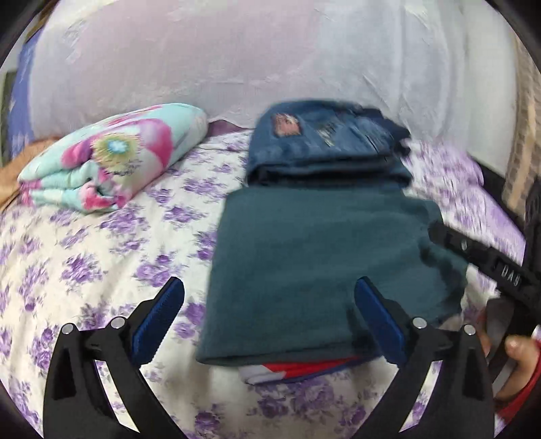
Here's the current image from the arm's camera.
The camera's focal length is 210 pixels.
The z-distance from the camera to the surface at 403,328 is 6.1 cm.
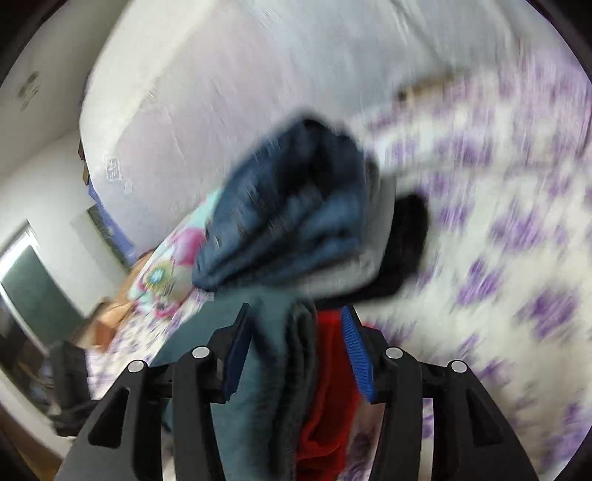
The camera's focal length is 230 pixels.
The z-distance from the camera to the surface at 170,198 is 76.5 cm.
